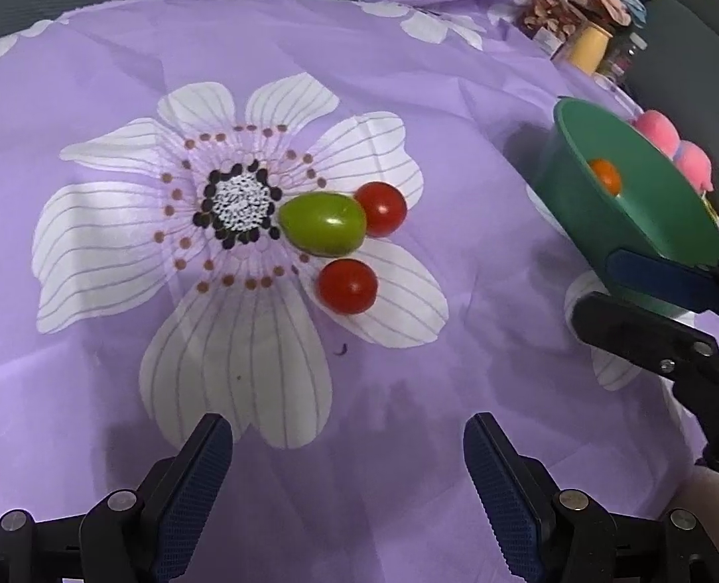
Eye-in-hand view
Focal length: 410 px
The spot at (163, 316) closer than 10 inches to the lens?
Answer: yes
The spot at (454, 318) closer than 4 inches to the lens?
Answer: no
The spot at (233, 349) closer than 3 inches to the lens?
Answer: no
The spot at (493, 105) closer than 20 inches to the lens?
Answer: yes
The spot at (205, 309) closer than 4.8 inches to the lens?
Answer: no
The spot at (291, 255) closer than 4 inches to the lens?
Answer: no
